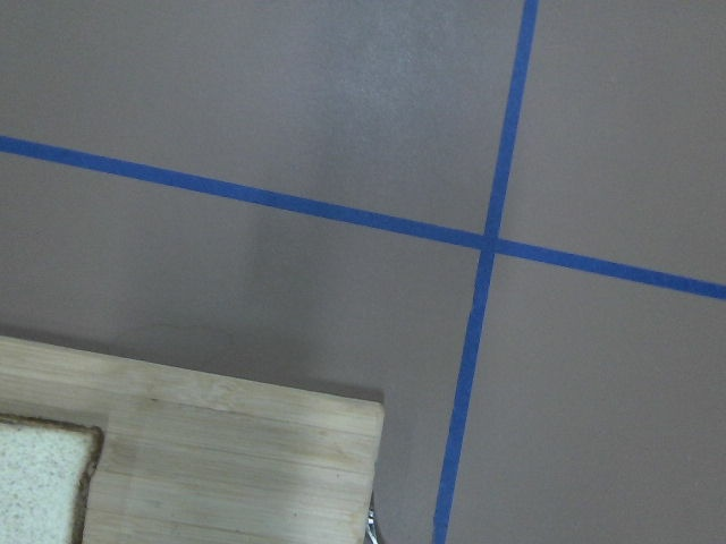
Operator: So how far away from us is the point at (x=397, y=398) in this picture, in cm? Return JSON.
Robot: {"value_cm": 33.9}
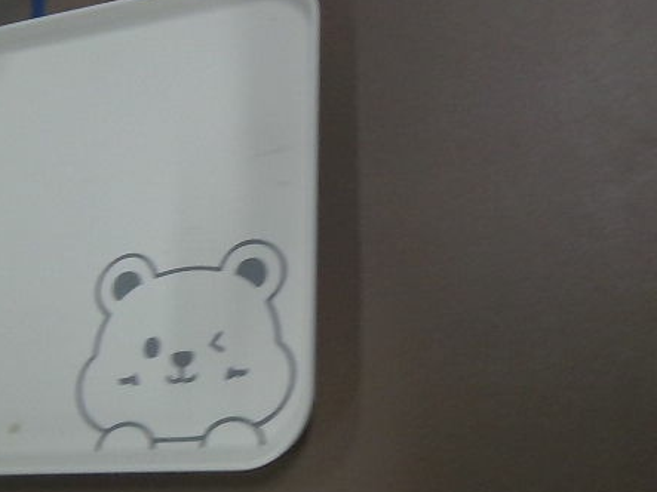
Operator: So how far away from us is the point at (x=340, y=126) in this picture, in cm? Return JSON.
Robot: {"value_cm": 36.0}
